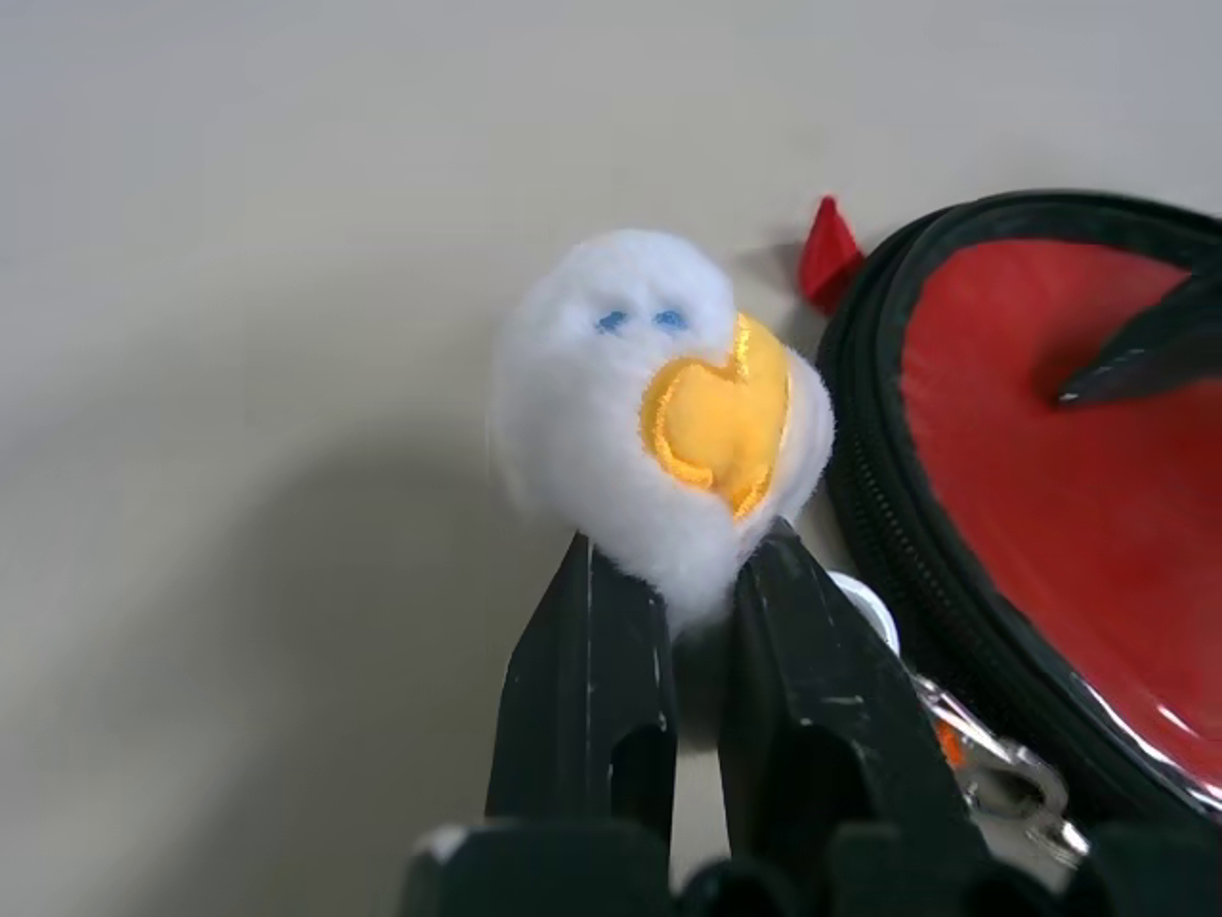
Query: Judging by the image, how wide do you think the white plush charm at column 659, row 413 is? Give it in cm. Digits only.
Result: 3.8
Query: How far back from the lens is the white plush charm at column 659, row 413? Give it in cm. Digits only.
Result: 7.4
